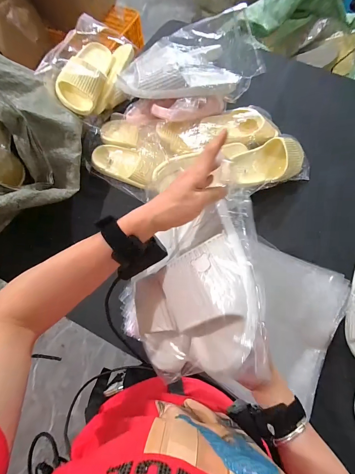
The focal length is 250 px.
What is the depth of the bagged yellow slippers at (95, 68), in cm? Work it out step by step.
Edge pixels: (138, 13), (59, 101)
True size ≈ 31.0 cm
Apparent size = √((138 − 59)² + (101 − 13)²) = 118 px
Distance from the camera = focal length × true size ÷ apparent size = 250 × 31.0 ÷ 118 = 65.7 cm
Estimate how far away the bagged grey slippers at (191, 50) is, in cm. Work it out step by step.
Edge pixels: (125, 94), (256, 41)
True size ≈ 34.4 cm
Apparent size = √((256 − 125)² + (94 − 41)²) = 141 px
Distance from the camera = focal length × true size ÷ apparent size = 250 × 34.4 ÷ 141 = 61.0 cm
